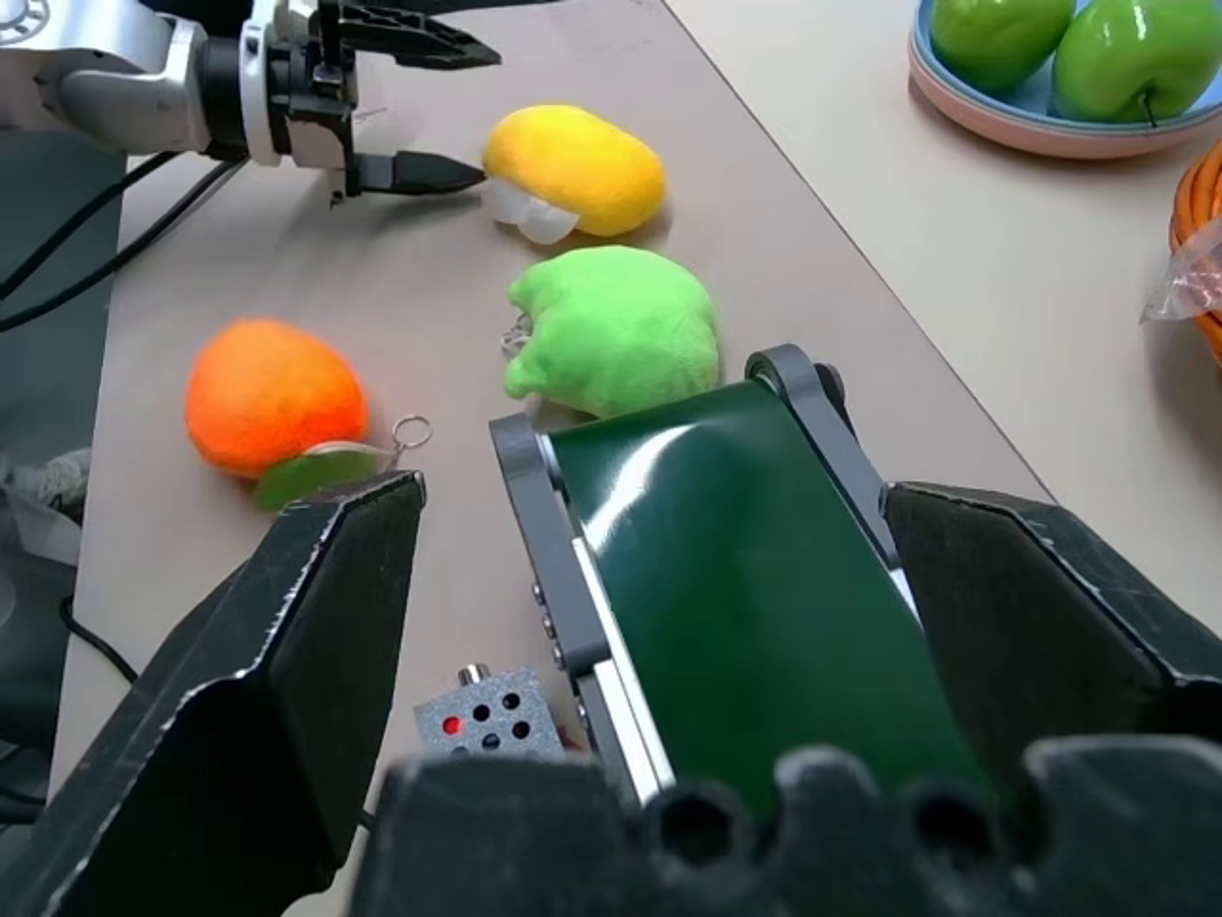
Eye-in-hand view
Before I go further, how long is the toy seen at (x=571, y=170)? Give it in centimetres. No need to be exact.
About 9 cm.
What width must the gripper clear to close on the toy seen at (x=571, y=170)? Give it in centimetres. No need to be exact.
Around 6 cm, I'd say.
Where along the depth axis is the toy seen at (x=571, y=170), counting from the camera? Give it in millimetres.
Approximately 377 mm.
